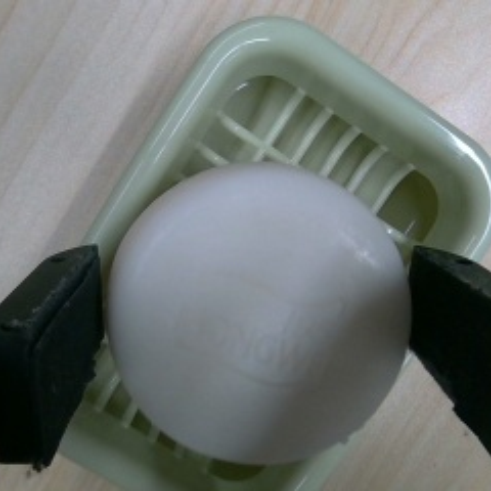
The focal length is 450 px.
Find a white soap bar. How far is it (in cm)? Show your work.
Location: (258, 309)
Edges: (109, 314), (408, 314)
Span in pixels = 408 − 109 = 299 px
Real span ≈ 5.6 cm
Distance = focal length × real span / span in pixels = 450 × 5.6 / 299 = 8.4 cm
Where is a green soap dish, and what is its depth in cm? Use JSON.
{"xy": [283, 101], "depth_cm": 12.5}
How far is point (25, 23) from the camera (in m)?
0.130
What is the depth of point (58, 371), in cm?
7.3
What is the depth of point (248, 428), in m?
0.083
